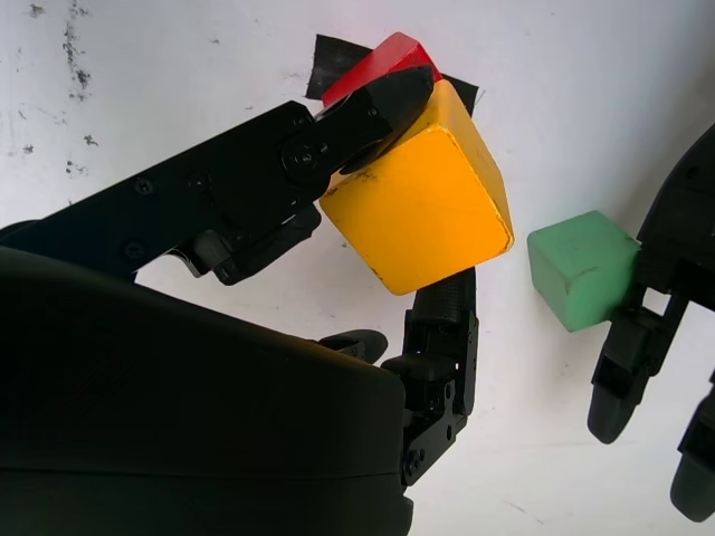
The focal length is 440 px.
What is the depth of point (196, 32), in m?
0.199
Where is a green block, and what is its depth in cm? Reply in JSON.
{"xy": [581, 268], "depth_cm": 24.3}
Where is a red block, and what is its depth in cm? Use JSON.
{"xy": [375, 65], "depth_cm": 18.8}
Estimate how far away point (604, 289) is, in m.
0.247
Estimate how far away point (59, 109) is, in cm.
21.0
